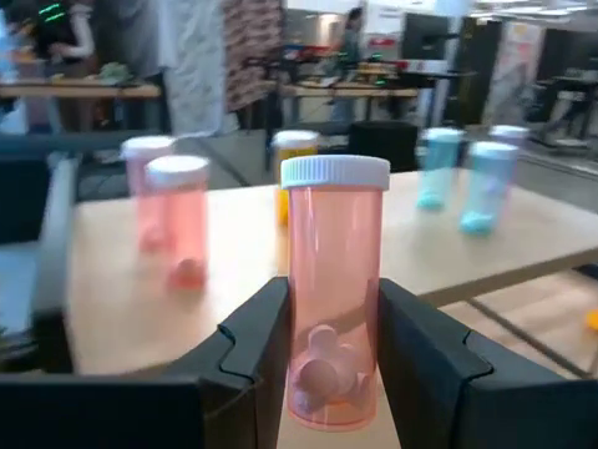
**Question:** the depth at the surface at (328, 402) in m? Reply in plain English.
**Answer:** The surface at (328, 402) sits about 0.1 metres away.

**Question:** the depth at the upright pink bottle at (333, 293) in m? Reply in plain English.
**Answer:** The upright pink bottle at (333, 293) sits about 0.1 metres away.

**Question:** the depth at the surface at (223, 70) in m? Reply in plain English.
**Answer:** The surface at (223, 70) sits about 4.2 metres away.

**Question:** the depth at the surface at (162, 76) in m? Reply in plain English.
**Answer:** The surface at (162, 76) sits about 4.0 metres away.

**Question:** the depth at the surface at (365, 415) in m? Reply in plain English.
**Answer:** The surface at (365, 415) sits about 0.1 metres away.

